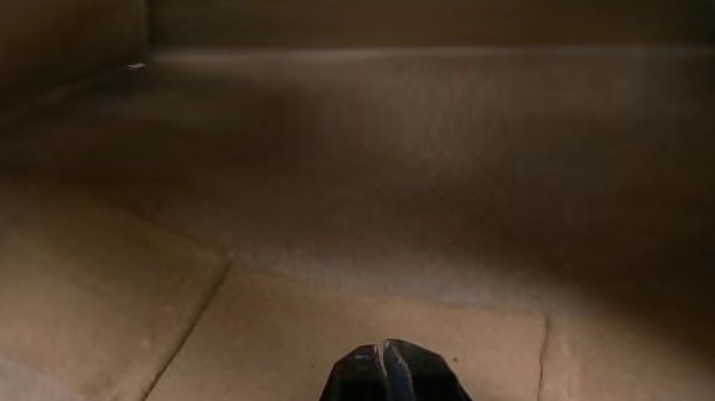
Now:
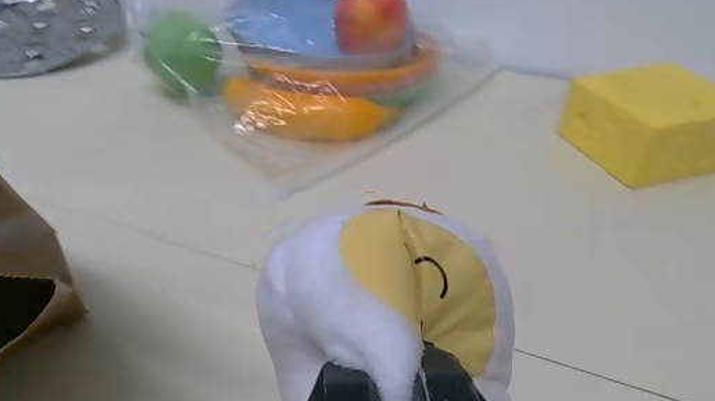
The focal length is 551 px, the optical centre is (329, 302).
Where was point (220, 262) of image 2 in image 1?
out of view
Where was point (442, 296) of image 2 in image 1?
out of view
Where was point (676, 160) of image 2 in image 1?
out of view
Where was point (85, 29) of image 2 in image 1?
out of view
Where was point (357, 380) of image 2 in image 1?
on the gripper
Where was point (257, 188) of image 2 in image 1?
out of view
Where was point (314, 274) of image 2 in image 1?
out of view
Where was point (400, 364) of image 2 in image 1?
moved
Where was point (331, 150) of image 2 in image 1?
out of view
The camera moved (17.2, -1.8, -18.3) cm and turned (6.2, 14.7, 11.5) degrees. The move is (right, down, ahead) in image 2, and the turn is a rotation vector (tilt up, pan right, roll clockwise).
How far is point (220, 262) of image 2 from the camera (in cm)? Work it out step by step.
Match in image 1: out of view, so can't triangulate
Depth by eye ≈ 35.7 cm
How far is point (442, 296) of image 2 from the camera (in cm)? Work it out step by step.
Match in image 1: out of view, so can't triangulate
Depth by eye ≈ 10.0 cm
